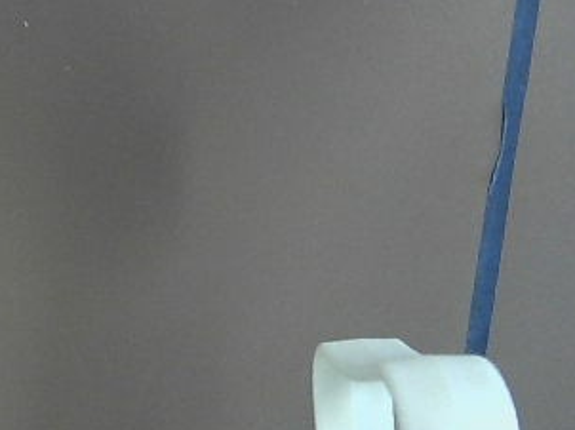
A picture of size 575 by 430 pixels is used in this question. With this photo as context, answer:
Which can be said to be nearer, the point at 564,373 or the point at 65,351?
the point at 65,351

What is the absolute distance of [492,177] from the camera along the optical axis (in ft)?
1.338

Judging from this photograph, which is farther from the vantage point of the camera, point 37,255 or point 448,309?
point 448,309

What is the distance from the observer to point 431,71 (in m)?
0.403

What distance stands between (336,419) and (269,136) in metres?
0.191

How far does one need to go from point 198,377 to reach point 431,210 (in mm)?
126

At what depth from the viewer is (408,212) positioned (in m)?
0.401

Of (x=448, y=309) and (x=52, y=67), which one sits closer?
(x=52, y=67)

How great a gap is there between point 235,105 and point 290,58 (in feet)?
0.103

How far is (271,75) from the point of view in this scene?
0.392 metres

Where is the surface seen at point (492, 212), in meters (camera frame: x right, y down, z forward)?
(0.089, -0.001, 0.407)

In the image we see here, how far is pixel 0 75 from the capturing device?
373 millimetres

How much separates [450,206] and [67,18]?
18.6cm

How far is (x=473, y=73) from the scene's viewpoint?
1.333 ft

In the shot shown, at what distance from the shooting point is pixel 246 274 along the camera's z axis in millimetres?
389

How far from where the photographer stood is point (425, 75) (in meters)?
0.403

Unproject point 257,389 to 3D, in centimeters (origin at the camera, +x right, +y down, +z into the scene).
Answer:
(-1.3, 7.7, 38.9)

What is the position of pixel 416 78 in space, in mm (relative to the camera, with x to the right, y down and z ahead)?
(55, -59, 402)

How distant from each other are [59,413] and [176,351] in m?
0.058

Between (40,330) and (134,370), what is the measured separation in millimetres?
44

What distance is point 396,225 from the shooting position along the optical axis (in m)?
0.400
